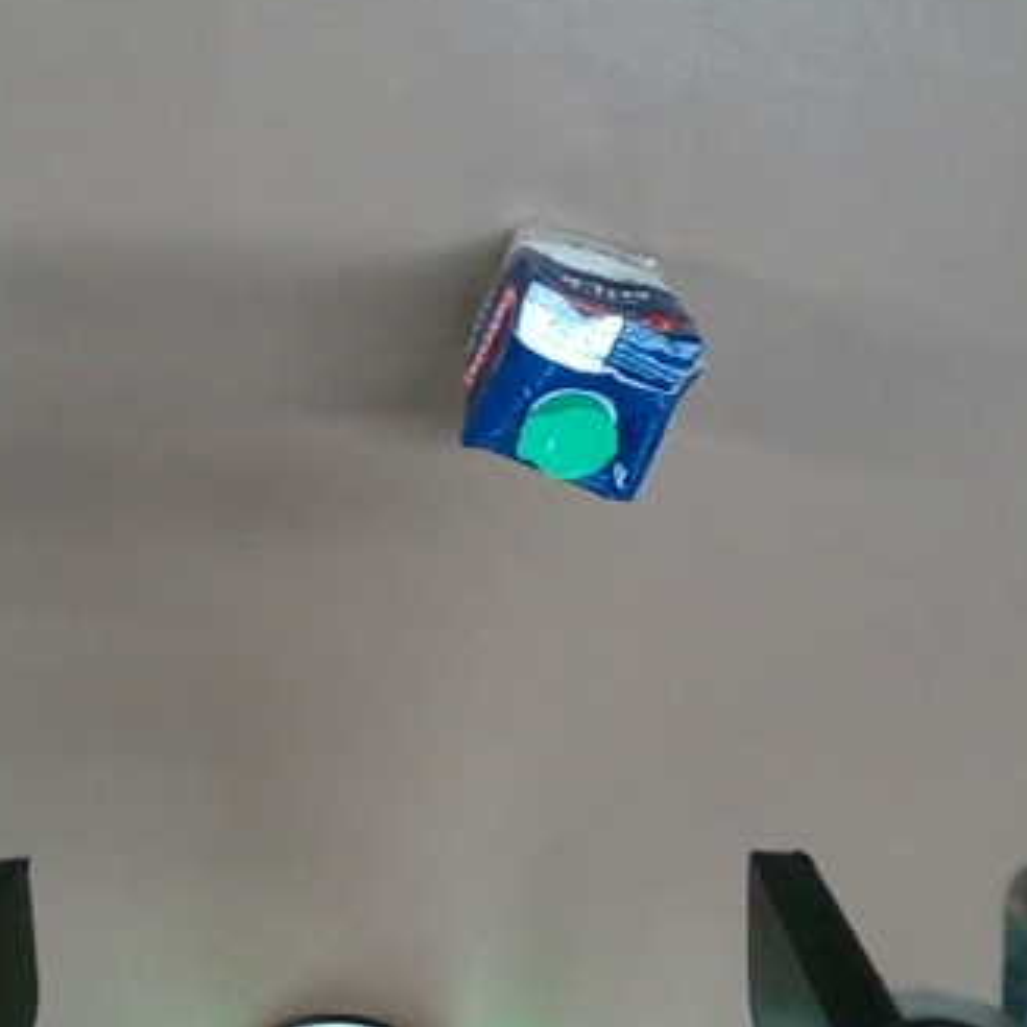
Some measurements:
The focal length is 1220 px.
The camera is 23.9 inches above the tabletop.
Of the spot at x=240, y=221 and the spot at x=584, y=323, the spot at x=584, y=323 is higher.
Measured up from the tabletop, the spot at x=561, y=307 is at 7.7 inches.
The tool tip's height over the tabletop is 18.3 inches.
